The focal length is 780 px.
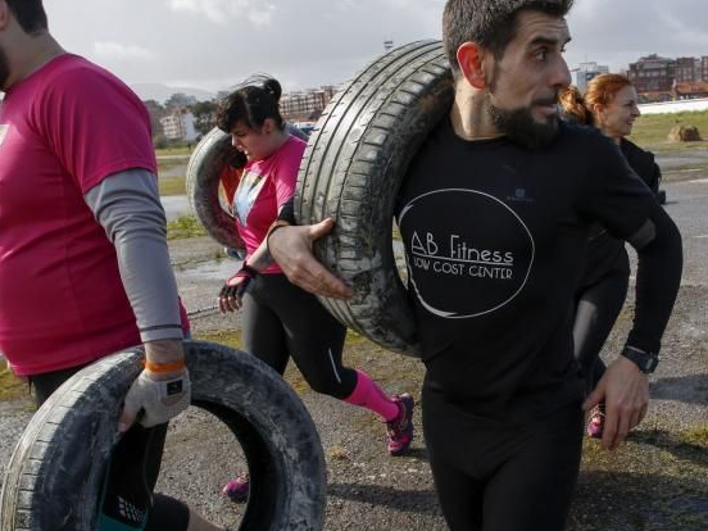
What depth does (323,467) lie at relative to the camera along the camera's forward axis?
260cm

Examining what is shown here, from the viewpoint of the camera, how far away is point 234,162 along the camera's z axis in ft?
14.7

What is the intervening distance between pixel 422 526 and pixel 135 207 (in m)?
2.10

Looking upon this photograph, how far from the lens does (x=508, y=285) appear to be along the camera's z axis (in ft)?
6.82

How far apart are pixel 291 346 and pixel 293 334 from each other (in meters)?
0.11

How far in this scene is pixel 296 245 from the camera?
230cm

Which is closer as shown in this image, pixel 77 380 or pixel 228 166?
pixel 77 380

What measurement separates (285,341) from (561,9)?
2366 mm

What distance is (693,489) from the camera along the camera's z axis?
346 centimetres

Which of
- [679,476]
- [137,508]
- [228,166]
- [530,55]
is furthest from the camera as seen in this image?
[228,166]

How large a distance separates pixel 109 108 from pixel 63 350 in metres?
0.72

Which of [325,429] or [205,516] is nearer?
[205,516]

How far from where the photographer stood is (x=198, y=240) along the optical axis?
13.5m

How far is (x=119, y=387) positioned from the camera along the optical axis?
2.18 m

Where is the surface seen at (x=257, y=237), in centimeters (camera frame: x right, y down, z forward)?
(-47, -13, 396)

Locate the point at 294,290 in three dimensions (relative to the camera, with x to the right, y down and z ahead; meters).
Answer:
(-0.27, 0.12, 3.73)

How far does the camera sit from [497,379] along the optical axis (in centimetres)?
211

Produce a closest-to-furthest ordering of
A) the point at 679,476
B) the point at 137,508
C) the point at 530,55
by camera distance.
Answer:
1. the point at 530,55
2. the point at 137,508
3. the point at 679,476

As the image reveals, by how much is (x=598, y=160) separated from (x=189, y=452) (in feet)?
10.8

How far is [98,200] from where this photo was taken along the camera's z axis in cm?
216

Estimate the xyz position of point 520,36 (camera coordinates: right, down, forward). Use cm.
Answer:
(43, -59, 202)

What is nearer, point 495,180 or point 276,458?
point 495,180

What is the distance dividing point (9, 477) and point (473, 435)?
48.0 inches
